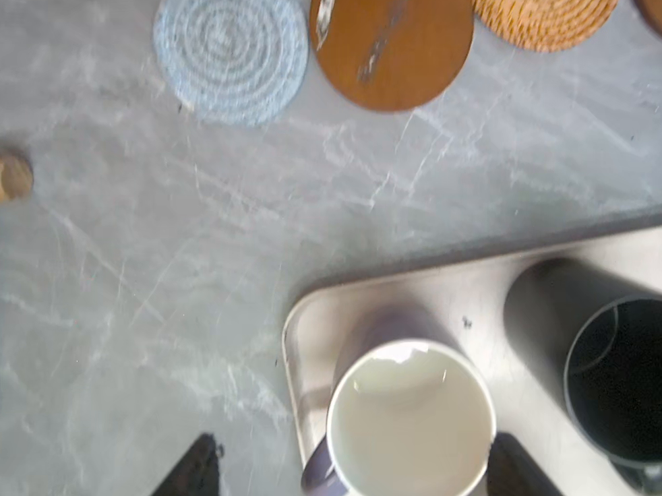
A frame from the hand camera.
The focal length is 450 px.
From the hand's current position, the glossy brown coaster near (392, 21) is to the right.
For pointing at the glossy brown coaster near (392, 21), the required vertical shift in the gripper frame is up.
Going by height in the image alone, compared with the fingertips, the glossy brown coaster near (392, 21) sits higher.
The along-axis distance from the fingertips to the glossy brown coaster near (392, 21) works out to 0.256 m.
